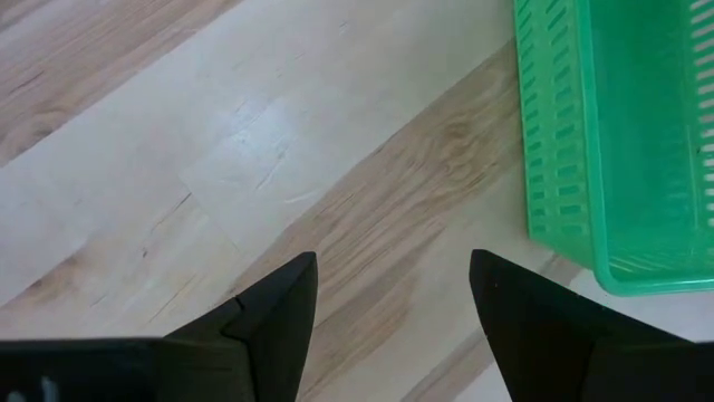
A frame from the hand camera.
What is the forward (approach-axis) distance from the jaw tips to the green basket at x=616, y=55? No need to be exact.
Looks like 10cm.
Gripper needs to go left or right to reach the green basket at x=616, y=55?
Right, no doubt.
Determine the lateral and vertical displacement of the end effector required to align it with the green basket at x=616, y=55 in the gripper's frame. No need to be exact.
Shift 12cm to the right and 6cm up.
